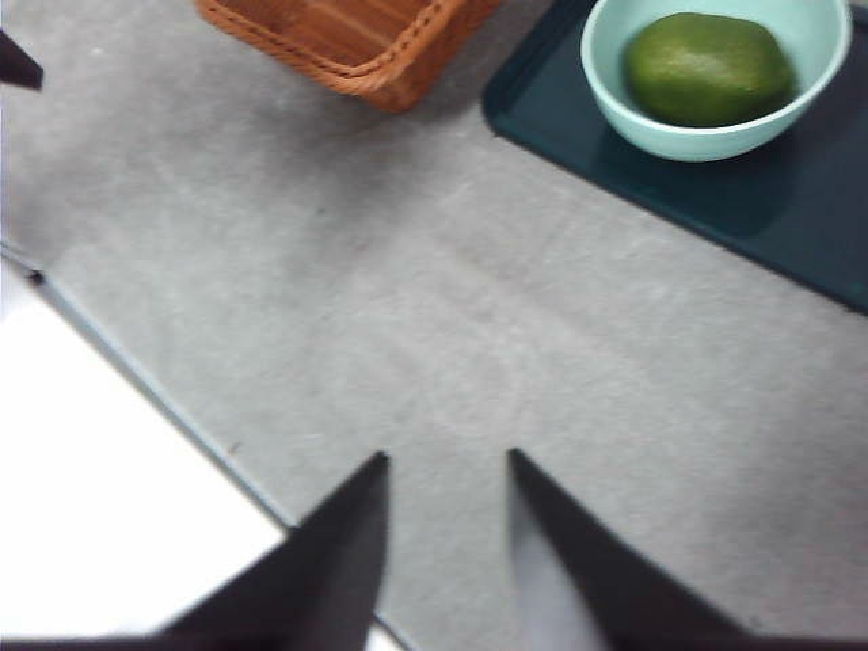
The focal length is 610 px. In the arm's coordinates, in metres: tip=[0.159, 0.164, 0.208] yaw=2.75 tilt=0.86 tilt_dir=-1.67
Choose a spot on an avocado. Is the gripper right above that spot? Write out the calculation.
Avocado: pixel (709, 68)
Where the gripper would land: (569, 555)
Error right in the picture ≈ 0.092 m
Error up in the picture ≈ 0.217 m
Picture right, in the arm's axes = (cos(yaw), sin(yaw)) = (cos(2.75), sin(2.75)) = (-0.924, 0.382)
Picture up, in the arm's axes = (-sin(yaw), cos(yaw)) = (-0.382, -0.924)
Move = error right × picture right + error up × picture up = 0.092 × (-0.924, 0.382) + 0.217 × (-0.382, -0.924) = (-0.168, -0.165) m
Target = tip + move = (0.159, 0.164) + (-0.168, -0.165) = (-0.009, -0.001) m
Distance to move = √((-0.168)² + (-0.165)²) = 0.235 m
Lined up (within 0.02 m)? 0.235 ≥ 0.02, so no
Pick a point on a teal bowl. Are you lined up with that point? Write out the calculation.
Teal bowl: pixel (616, 103)
Where the gripper would land: (569, 555)
Error right in the picture ≈ 0.046 m
Error up in the picture ≈ 0.202 m
Picture right, in the arm's axes = (cos(yaw), sin(yaw)) = (cos(2.75), sin(2.75)) = (-0.924, 0.382)
Picture up, in the arm's axes = (-sin(yaw), cos(yaw)) = (-0.382, -0.924)
Move = error right × picture right + error up × picture up = 0.046 × (-0.924, 0.382) + 0.202 × (-0.382, -0.924) = (-0.120, -0.169) m
Target = tip + move = (0.159, 0.164) + (-0.120, -0.169) = (0.039, -0.005) m
Distance to move = √((-0.120)² + (-0.169)²) = 0.207 m
Lined up (within 0.02 m)? 0.207 ≥ 0.02, so no
